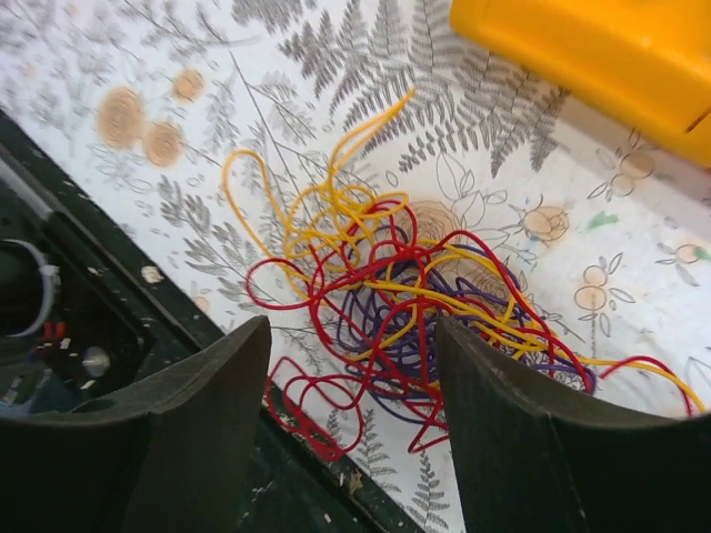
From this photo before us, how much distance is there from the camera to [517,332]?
200 millimetres

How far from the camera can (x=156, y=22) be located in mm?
272

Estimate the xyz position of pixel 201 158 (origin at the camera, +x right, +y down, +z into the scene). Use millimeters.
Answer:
(-93, -68, 261)

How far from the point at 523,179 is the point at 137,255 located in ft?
0.787

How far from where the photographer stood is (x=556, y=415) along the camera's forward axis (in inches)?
2.65

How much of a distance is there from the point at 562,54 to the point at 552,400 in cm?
14.6

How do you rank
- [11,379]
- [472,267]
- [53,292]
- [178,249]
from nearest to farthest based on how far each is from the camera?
[472,267]
[178,249]
[53,292]
[11,379]

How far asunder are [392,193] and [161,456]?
175mm

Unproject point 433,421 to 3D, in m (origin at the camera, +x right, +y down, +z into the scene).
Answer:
(0.038, 0.074, 0.215)

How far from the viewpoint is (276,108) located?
0.804ft

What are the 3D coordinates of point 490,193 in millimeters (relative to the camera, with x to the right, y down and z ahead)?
(64, -37, 208)

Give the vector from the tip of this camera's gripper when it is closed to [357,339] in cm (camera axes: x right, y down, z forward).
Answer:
(0.2, 1.6, 8.0)

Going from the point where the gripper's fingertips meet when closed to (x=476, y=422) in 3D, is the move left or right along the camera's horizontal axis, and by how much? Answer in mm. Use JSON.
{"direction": "right", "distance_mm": 30}

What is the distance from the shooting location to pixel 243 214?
0.825 feet

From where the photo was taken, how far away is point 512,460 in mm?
80

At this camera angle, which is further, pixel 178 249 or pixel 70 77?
pixel 70 77

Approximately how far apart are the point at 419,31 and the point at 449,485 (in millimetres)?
228

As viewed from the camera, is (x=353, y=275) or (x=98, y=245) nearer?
(x=353, y=275)

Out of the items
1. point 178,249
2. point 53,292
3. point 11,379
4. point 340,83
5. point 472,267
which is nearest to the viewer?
point 472,267

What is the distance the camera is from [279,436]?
252 millimetres

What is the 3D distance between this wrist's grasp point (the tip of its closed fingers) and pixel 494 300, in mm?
88

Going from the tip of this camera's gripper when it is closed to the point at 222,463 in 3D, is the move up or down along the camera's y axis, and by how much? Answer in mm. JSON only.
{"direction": "down", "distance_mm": 26}

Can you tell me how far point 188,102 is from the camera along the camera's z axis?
26.4 centimetres

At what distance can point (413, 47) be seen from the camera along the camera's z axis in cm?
22.0

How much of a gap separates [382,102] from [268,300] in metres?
0.123

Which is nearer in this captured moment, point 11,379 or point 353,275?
point 353,275

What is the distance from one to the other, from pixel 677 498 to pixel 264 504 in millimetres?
249
